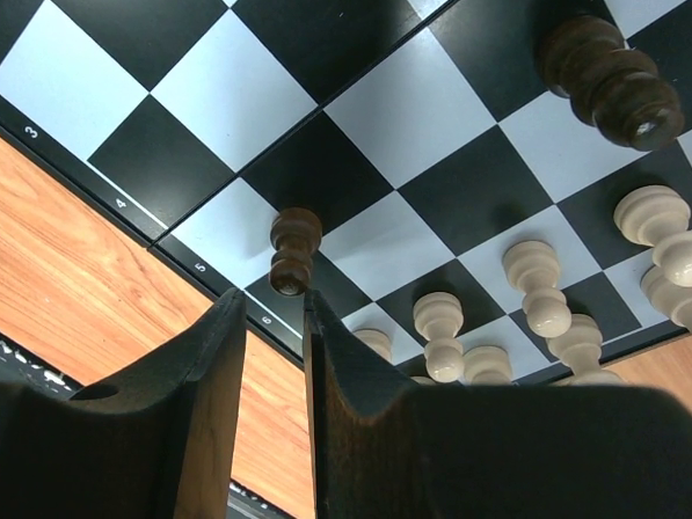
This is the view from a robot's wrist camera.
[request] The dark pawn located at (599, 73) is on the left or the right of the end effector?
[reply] Pretty sure it's right.
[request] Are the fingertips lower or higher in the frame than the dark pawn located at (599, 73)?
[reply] The fingertips are lower in the frame.
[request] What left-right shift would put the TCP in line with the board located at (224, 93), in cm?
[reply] It's 1.2 centimetres to the left.
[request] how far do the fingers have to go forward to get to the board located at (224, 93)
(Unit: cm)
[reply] 3.0 centimetres forward.
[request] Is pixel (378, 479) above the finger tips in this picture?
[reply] No.
